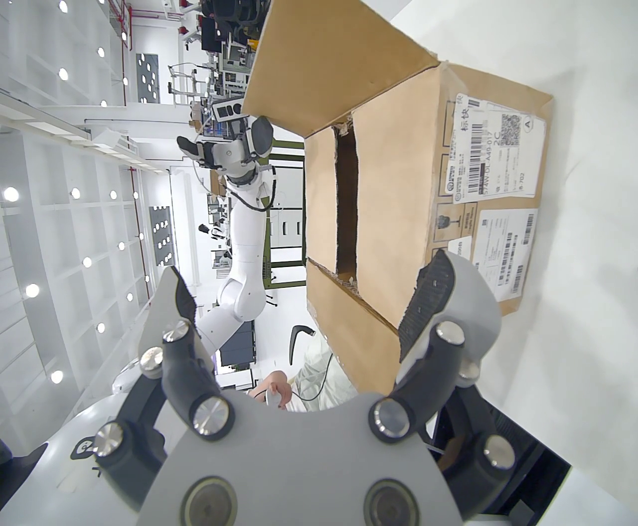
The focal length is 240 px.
Are the camera and the spot at <223, 67> separated by more than 900 cm? -> nope
Depth reading at the spot at <156, 379>? -> 7 cm
More than 600 cm between the camera and the spot at <58, 297>? -> nope
Is the spot at <233, 62> at less than 900 cm from the camera? -> yep
Please identify which of the spot at <79, 105> and the spot at <120, 185> is nearest the camera. -> the spot at <79, 105>
Depth estimate for the spot at <194, 149>, please. -> 38 cm
How far apart, point to point, are the spot at <120, 185> and the spot at <156, 379>? -> 771 cm
